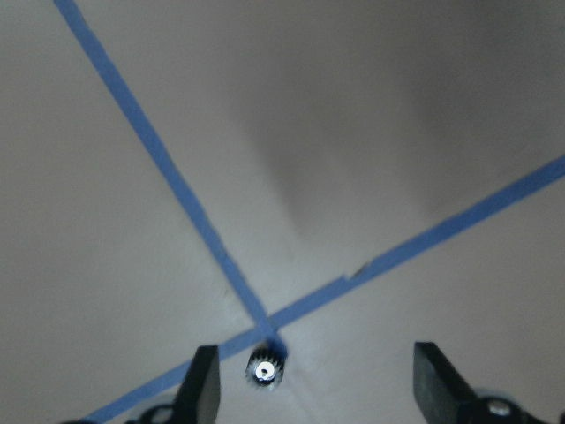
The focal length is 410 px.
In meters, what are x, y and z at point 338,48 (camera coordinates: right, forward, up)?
(0.027, 0.203, 0.081)

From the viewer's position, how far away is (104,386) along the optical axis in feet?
0.854

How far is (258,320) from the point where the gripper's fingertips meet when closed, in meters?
0.084

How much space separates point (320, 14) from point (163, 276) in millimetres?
165

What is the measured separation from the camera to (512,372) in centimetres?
23.2

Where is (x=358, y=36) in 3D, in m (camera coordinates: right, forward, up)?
(0.037, 0.201, 0.086)

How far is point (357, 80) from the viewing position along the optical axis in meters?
0.206

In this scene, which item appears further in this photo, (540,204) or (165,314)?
(165,314)

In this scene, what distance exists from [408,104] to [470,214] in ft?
0.216

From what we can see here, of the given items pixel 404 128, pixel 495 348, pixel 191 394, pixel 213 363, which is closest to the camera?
pixel 191 394

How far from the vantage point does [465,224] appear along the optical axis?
21.6 cm

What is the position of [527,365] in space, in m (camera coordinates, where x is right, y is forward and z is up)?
(0.137, 0.230, -0.086)

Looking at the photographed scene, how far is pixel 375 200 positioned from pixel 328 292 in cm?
5.8

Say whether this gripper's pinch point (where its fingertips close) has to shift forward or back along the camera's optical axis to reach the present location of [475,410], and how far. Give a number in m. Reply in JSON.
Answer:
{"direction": "back", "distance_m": 0.055}

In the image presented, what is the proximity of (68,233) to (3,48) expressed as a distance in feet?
0.349

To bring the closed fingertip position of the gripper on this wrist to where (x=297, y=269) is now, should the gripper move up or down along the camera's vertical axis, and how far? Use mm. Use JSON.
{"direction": "up", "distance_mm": 25}

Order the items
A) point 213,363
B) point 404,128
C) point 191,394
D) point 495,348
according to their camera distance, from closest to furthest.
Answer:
point 191,394 < point 213,363 < point 404,128 < point 495,348

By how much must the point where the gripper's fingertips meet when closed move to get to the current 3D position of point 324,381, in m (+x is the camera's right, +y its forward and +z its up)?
(0.012, 0.084, -0.043)

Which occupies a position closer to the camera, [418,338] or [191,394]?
[191,394]

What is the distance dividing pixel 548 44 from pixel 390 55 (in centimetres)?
7.4

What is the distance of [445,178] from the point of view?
0.696ft

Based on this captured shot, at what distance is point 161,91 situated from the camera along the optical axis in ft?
0.711

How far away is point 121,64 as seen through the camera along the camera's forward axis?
8.49 inches

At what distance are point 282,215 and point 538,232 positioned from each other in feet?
0.440

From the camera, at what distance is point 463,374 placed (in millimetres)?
235

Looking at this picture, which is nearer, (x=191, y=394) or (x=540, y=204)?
(x=191, y=394)

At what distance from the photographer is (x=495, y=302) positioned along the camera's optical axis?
0.224m
